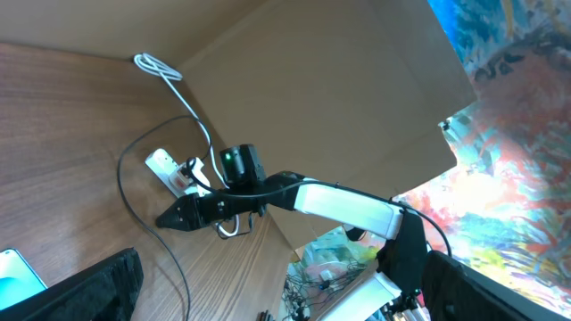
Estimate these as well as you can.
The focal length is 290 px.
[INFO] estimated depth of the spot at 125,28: 0.632 m
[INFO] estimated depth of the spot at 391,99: 0.917 m
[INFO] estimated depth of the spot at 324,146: 0.981 m
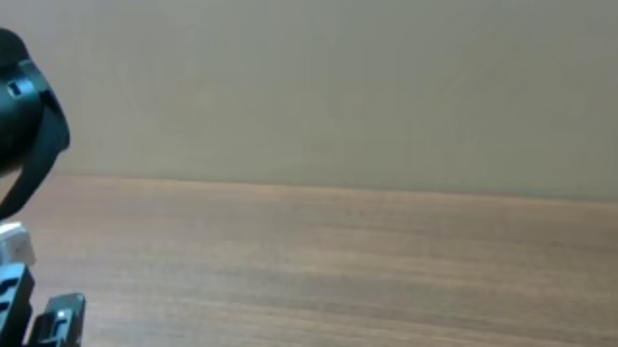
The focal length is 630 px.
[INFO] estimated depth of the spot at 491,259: 0.496 m
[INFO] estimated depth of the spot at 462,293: 0.457 m
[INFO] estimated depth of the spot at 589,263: 0.465 m
